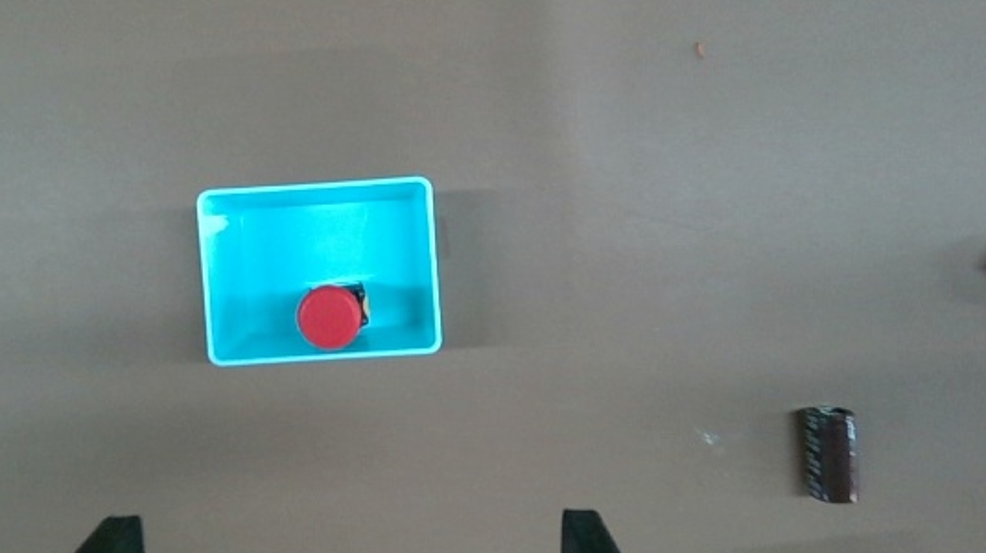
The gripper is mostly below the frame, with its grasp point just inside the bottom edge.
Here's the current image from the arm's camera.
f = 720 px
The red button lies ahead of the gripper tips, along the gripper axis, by 0.26m.
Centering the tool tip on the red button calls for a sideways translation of 0.03m left.
